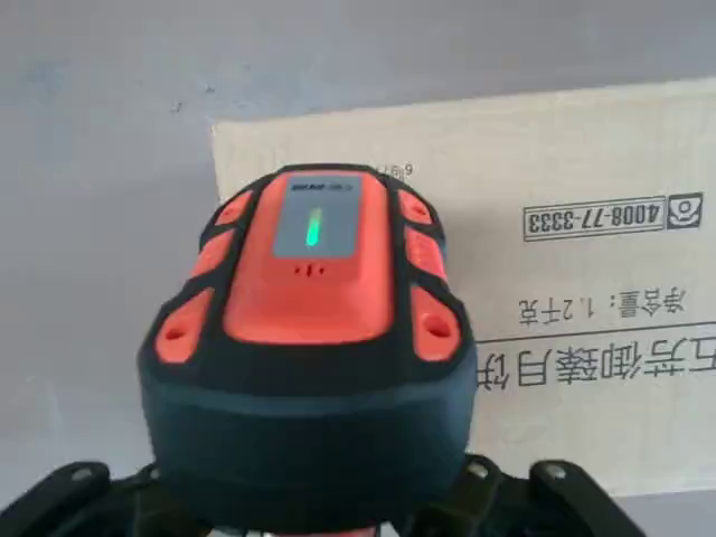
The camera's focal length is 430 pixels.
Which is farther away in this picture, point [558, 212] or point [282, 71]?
point [282, 71]
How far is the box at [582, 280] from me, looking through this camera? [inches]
7.5 inches
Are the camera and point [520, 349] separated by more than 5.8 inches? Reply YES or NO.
YES
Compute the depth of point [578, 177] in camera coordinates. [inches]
7.1 inches
